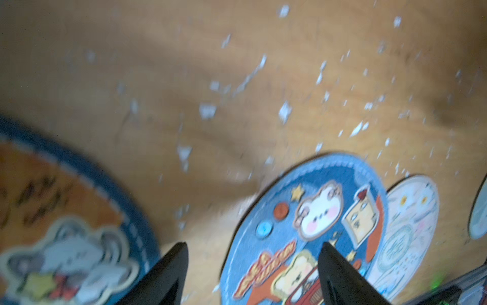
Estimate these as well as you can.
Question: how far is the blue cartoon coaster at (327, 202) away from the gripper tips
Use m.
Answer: around 0.089 meters

